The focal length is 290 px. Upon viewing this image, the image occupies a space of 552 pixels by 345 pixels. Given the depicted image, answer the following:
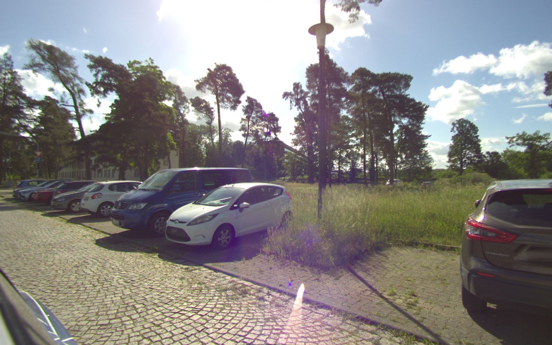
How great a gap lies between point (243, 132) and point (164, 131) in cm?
4312

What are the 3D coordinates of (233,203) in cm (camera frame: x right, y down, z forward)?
(-93, 74, 693)

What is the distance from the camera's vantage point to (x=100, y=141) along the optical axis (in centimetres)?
2868

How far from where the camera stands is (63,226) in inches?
412

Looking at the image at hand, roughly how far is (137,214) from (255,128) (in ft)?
212

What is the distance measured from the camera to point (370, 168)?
53.0m

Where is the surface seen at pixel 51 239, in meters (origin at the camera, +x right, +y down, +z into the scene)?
(-5.87, 1.75, 7.62)

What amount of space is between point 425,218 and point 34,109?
70290 mm

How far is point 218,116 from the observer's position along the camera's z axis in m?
40.5

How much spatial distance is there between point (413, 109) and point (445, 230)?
1548 inches

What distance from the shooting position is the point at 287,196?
868cm

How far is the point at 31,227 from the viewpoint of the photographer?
967 cm

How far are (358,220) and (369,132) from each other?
51.8 metres

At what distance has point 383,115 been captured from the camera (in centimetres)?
5082

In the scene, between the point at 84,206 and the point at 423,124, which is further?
the point at 423,124

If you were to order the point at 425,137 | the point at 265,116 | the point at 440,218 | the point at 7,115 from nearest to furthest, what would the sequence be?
the point at 440,218, the point at 425,137, the point at 7,115, the point at 265,116

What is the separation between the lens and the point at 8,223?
1045 cm

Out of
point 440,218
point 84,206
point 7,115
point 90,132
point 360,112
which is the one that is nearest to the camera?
point 440,218

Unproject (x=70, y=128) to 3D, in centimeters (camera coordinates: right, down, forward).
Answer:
(-3040, -632, 4331)

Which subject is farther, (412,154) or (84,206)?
(412,154)

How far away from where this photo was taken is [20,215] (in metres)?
13.5

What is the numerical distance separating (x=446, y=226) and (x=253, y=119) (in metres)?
68.4

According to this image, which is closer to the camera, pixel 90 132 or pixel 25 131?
pixel 90 132
